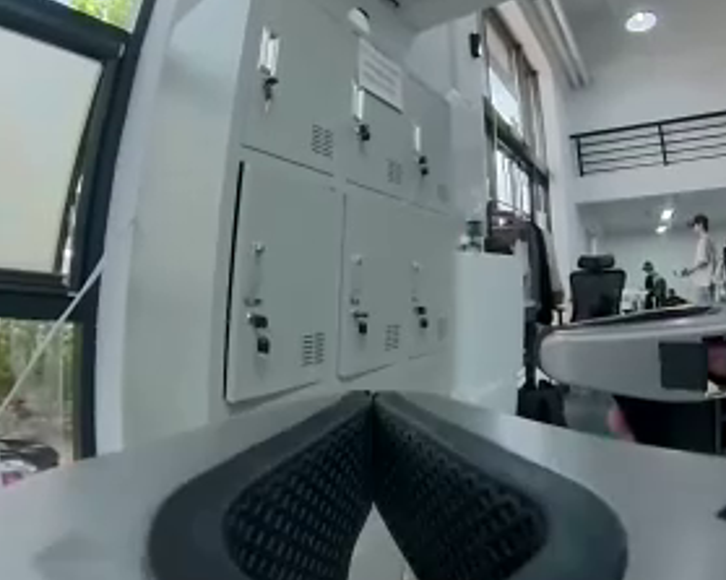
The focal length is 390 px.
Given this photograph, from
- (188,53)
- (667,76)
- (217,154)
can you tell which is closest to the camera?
(217,154)

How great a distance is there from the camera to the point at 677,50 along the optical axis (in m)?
4.43

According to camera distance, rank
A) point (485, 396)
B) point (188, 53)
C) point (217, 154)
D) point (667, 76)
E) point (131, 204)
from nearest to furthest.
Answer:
1. point (217, 154)
2. point (188, 53)
3. point (131, 204)
4. point (485, 396)
5. point (667, 76)

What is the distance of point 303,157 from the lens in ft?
2.53

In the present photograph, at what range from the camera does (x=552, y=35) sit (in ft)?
16.25

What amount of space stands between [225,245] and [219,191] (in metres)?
0.10

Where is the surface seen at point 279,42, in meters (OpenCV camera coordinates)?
(-0.175, -0.504, 0.695)

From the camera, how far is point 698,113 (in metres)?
4.57

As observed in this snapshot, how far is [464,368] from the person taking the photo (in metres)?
1.37

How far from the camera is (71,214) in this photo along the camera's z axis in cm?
108.5

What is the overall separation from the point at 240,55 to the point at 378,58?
1.599 feet

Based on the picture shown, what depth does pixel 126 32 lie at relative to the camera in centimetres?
99.9

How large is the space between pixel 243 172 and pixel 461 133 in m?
1.12

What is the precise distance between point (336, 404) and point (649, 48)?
757.9 cm

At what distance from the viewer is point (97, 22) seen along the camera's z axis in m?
0.92

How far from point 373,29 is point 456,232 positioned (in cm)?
119.5

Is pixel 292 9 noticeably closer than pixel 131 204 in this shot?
Yes

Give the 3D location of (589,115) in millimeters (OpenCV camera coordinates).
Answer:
(3858, -2787, 5637)

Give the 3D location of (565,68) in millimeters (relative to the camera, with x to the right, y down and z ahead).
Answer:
(3522, -3629, 5554)

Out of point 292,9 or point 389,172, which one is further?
point 389,172

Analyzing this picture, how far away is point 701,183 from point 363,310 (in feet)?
22.02

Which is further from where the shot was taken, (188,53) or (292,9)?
(188,53)

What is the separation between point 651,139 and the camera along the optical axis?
5209mm
